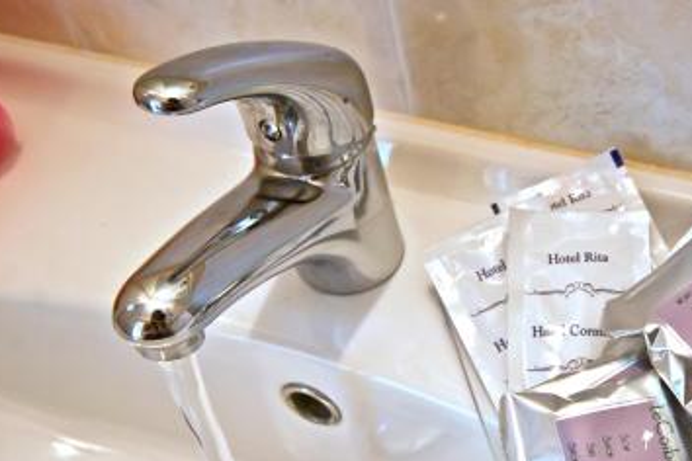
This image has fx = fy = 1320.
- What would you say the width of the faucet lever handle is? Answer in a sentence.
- I'd put it at 4.5 centimeters.
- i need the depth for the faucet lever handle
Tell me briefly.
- About 47.0 centimeters.
